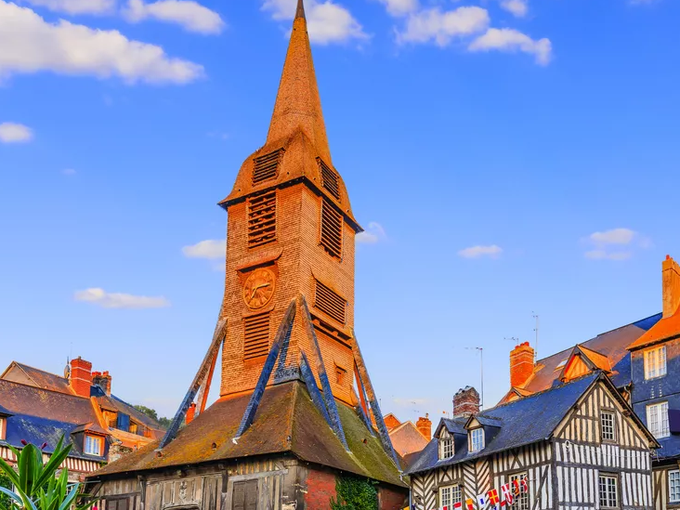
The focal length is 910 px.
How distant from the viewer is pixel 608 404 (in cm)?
2095

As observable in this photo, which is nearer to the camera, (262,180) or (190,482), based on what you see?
(190,482)

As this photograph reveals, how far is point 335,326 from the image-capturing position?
30.4 metres

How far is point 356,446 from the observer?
26927mm

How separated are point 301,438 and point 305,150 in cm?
1098

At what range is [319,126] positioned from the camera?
3354cm

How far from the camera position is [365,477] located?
81.5 feet

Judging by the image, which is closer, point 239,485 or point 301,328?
point 239,485

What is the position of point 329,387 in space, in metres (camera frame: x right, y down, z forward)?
(-0.31, 3.96, 27.10)

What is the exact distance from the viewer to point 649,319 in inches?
1144

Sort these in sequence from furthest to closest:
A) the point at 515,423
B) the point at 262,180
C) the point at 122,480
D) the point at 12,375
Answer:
the point at 12,375 > the point at 262,180 > the point at 122,480 > the point at 515,423

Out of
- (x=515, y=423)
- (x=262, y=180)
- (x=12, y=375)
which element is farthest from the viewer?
(x=12, y=375)

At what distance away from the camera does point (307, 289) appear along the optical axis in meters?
28.9

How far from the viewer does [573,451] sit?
1993 centimetres

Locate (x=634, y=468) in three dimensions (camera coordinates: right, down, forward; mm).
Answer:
(6990, 5092, 20953)

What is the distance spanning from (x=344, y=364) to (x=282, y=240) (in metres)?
4.79

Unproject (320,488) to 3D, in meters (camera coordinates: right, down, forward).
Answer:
(-0.49, 6.05, 23.52)

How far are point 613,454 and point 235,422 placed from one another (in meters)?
11.0

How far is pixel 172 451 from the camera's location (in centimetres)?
2614

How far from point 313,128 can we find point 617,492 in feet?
58.0

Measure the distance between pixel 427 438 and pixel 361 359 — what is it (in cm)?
1140

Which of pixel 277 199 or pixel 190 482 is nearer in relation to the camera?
pixel 190 482

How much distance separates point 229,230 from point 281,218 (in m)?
2.61
